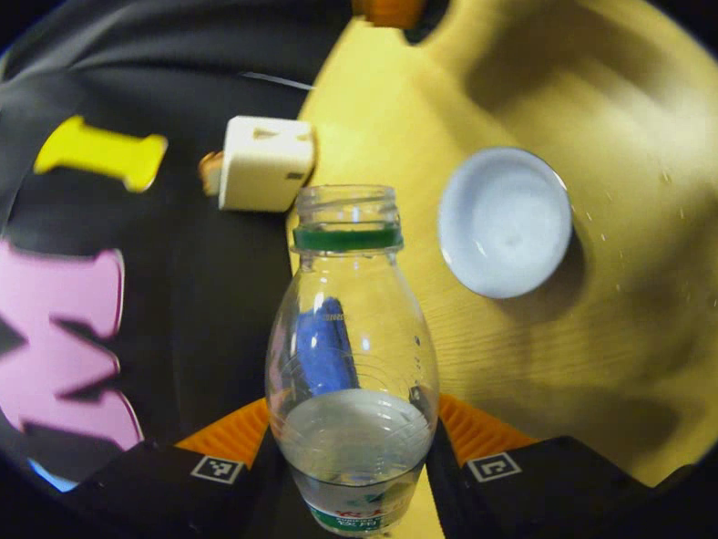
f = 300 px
Identify the one closer to the camera: the white teacup @ (504, 222) or the surface at (181, 295).
=> It's the white teacup @ (504, 222).
Relative to the camera, is the surface at (260, 379) nearer than the surface at (427, 105)? Write 1 for yes and 0 for no.
=> 0
does the surface at (230, 239) sit closer to the lens than the surface at (515, 261) does
Write 1 for yes and 0 for no.
=> 0
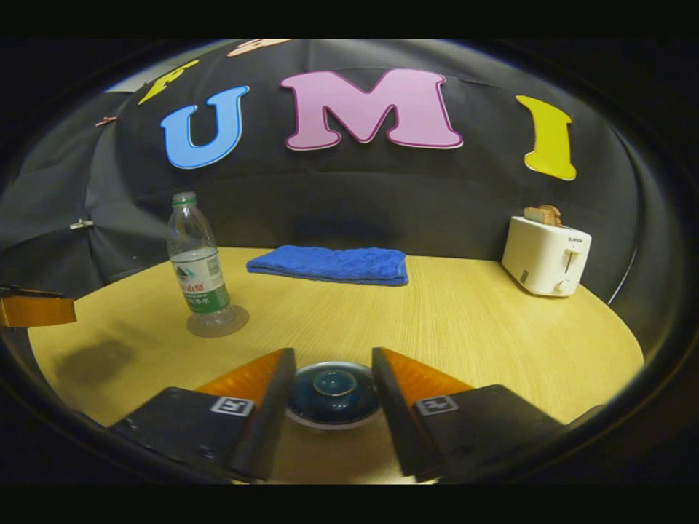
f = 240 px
Identify the one closer to the camera: the surface at (392, 144) or the surface at (139, 341).
=> It's the surface at (139, 341).
Relative to the camera, is the surface at (277, 317) nearer than the surface at (324, 124)? Write 1 for yes and 0 for no.
=> 1
does the surface at (161, 320) sit closer to the lens than the surface at (506, 187) does
Write 1 for yes and 0 for no.
=> 1
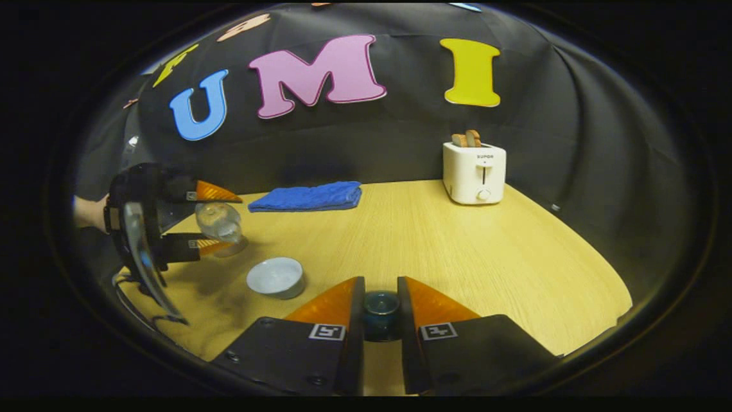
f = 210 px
Identify the one closer to the camera: the surface at (286, 112) or the brown coaster @ (236, 249).
=> It's the brown coaster @ (236, 249).
Relative to the camera, is the surface at (382, 76) nearer than the teacup @ (276, 277)? Write 1 for yes and 0 for no.
=> 0
does the white toaster @ (474, 172) sit closer to the lens than the folded blue towel @ (307, 197) does
Write 1 for yes and 0 for no.
=> 1
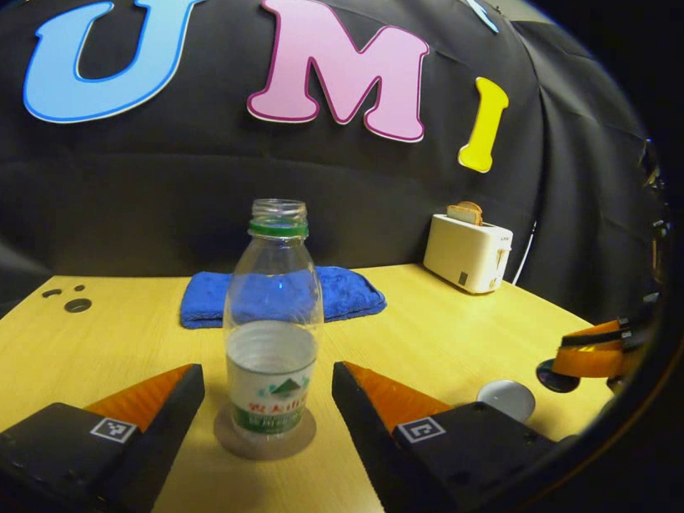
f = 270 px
Identify the one closer to the camera: the desk @ (128, 342) or the folded blue towel @ (348, 294).
=> It's the desk.
Relative to the camera, is the surface at (330, 304) nearer than the surface at (279, 290)? Write 1 for yes and 0 for no.
=> 0
does the surface at (359, 57) sit closer to the lens than the surface at (440, 144) does
Write 1 for yes and 0 for no.
=> 1
